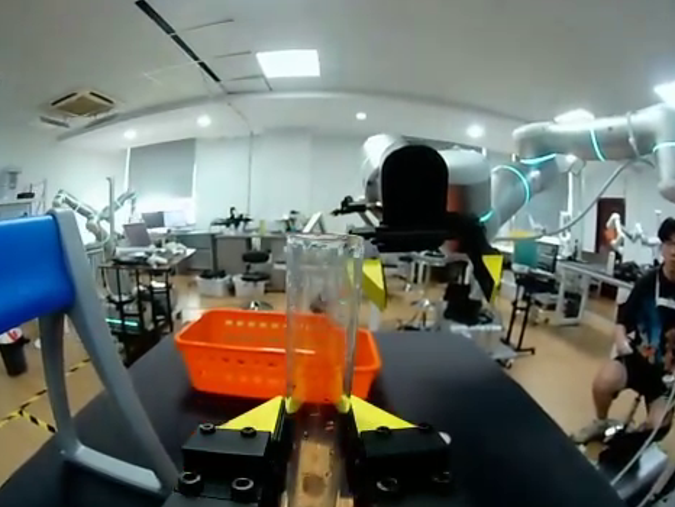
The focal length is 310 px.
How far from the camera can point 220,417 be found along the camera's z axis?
13.34 inches

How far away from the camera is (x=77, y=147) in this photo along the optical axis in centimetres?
365.4

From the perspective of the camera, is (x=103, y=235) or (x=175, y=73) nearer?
(x=103, y=235)

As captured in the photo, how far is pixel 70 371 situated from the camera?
1.421 metres

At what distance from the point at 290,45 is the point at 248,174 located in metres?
3.056

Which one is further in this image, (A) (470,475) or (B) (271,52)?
(B) (271,52)

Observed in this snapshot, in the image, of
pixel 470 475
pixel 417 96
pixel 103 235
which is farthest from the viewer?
pixel 417 96

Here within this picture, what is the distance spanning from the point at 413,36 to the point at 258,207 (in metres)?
3.847

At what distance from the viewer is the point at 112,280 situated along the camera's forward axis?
216.1cm

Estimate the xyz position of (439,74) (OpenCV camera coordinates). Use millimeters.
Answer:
(1116, -1938, 2778)

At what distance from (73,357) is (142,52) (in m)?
2.716

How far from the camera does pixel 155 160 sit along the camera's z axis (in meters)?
5.065

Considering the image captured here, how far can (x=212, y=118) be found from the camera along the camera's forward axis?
13.180ft

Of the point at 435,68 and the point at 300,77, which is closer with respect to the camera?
the point at 435,68

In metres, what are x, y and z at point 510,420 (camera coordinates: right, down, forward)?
(0.257, 0.232, 0.345)

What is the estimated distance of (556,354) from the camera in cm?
221.0

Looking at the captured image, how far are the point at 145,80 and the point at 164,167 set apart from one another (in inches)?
111.74

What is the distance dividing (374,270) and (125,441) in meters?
0.350

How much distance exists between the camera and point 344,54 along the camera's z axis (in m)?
2.548

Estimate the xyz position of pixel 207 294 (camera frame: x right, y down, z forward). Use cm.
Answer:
(-161.1, 49.6, 357.2)

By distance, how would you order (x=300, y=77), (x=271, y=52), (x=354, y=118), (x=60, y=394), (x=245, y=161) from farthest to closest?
(x=245, y=161), (x=354, y=118), (x=300, y=77), (x=271, y=52), (x=60, y=394)

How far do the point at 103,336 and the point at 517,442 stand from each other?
0.472 m

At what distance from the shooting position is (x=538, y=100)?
2.783m
